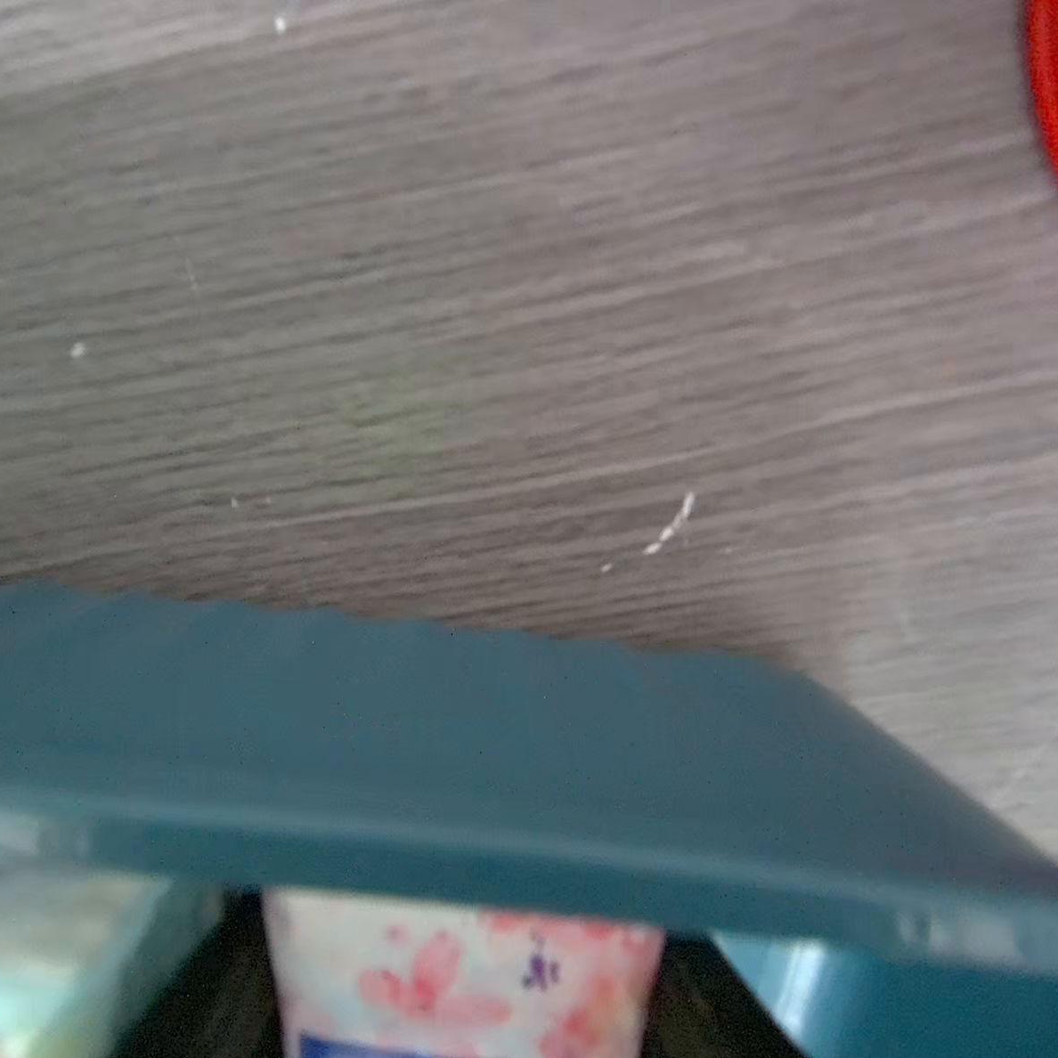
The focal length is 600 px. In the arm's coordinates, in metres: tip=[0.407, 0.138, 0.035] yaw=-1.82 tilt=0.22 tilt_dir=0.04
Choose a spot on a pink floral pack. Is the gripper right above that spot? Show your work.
Pink floral pack: at (459, 971)
Going straight down, the gripper lands at: (488, 789)
Gap right in the image ≈ 0.000 m
Gap up in the image ≈ 0.017 m (measured parallel to the ground, though from here the point appears below the landing spot)
Image right, in the arm's axes = (cos(yaw), sin(yaw)) = (cos(-1.82), sin(-1.82)) = (-0.247, -0.969)
Image up, in the arm's axes = (-sin(yaw), cos(yaw)) = (0.969, -0.247)
Move = gap right × image right + gap up × image up = 0.000 × (-0.247, -0.969) + 0.017 × (0.969, -0.247) = (0.016, -0.004) m
New position = tip + move = (0.407, 0.138) + (0.016, -0.004) = (0.423, 0.134) m
Length of the move = √(0.016² + (-0.004)²) = 0.016 m
Lined up (within 0.02 m)? 0.016 < 0.02, so yes
